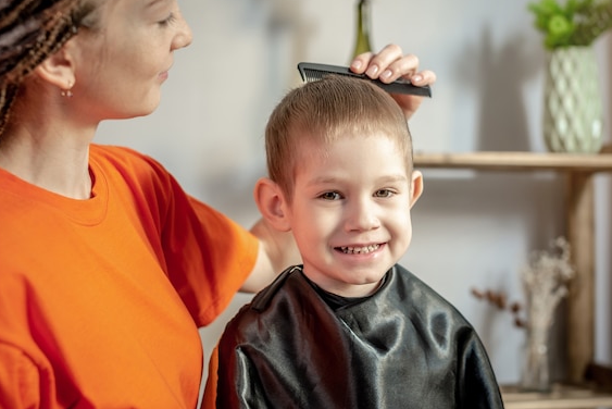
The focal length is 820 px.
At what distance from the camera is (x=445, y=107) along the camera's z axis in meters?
2.80

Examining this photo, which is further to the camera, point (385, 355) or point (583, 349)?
point (583, 349)

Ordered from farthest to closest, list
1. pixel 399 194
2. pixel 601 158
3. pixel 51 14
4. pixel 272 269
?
pixel 601 158 → pixel 272 269 → pixel 399 194 → pixel 51 14

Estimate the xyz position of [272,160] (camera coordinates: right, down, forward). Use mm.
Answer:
(-55, -72, 1341)

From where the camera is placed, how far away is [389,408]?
49.1 inches

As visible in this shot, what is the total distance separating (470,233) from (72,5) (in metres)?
1.99

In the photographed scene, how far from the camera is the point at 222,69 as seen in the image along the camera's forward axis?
2.68m

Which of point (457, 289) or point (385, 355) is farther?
point (457, 289)

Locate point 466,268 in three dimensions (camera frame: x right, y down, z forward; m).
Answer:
(0.56, 0.22, 2.82)

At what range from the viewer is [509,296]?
113 inches

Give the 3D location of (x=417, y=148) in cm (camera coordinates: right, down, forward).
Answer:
(39, -19, 281)

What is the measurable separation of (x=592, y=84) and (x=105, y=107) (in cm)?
191

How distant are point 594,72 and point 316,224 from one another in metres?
1.73

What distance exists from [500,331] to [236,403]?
1803 mm

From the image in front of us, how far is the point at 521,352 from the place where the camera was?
8.97 ft

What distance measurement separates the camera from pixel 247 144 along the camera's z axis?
2.70 metres

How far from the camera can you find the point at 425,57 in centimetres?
278

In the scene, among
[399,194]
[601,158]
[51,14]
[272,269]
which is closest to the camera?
[51,14]

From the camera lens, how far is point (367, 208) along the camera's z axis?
3.99 feet

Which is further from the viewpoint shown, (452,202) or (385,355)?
(452,202)

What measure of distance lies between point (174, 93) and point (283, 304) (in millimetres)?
1481

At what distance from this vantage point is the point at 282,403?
4.12 feet

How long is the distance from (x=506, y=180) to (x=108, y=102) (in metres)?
1.97
